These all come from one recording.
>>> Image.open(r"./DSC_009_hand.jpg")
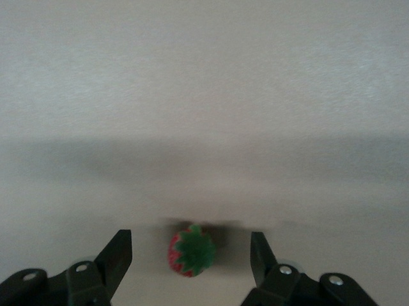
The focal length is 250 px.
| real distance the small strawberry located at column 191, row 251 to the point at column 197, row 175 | 1.9 inches. |
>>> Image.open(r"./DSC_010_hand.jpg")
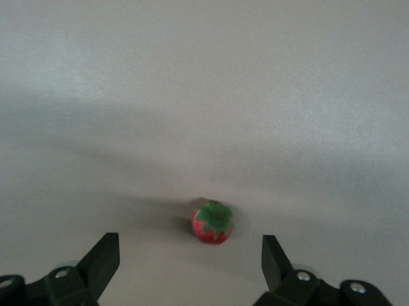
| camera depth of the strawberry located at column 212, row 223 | 7.0 inches. |
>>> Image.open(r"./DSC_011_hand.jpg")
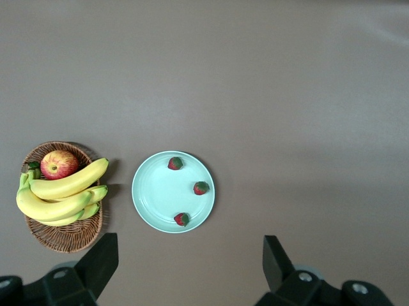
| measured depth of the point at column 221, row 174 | 23.4 inches. |
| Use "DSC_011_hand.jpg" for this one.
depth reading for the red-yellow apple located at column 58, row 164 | 21.7 inches. |
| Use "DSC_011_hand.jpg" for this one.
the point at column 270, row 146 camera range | 22.7 inches. |
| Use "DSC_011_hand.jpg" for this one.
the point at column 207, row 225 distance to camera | 24.0 inches. |
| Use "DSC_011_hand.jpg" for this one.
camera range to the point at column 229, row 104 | 22.7 inches. |
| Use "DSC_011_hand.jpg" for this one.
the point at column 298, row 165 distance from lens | 22.7 inches. |
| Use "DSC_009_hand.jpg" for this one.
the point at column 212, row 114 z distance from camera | 6.4 inches. |
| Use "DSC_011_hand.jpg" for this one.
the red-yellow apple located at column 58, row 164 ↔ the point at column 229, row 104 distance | 16.1 inches. |
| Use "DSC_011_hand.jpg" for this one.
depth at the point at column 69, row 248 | 24.4 inches. |
